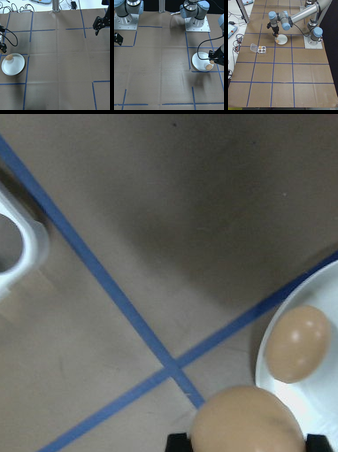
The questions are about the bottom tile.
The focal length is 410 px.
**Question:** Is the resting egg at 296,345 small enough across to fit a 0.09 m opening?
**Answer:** yes

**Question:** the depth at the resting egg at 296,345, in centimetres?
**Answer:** 29.0

